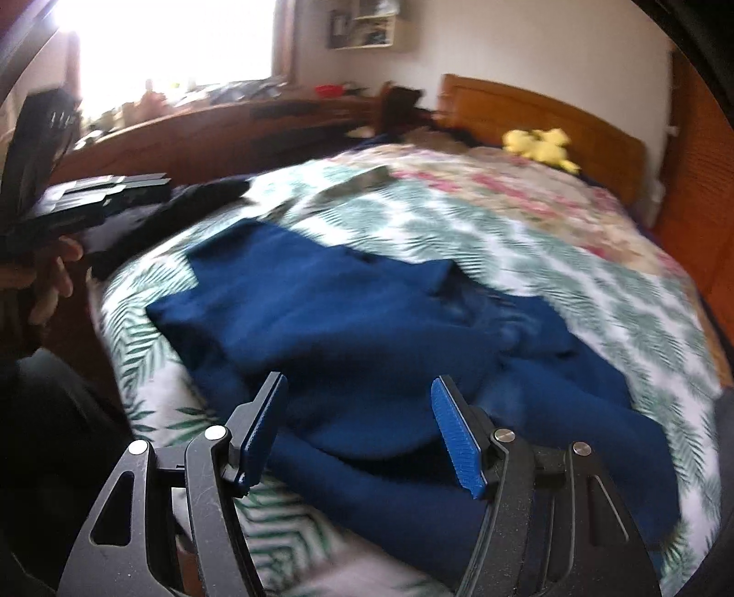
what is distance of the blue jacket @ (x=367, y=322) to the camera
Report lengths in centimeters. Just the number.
17.5
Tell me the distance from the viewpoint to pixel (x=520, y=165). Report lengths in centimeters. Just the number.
115.0
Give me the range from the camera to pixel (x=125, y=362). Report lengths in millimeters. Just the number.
200
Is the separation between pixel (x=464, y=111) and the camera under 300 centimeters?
Yes
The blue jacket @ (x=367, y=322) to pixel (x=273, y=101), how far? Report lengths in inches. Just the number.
56.0
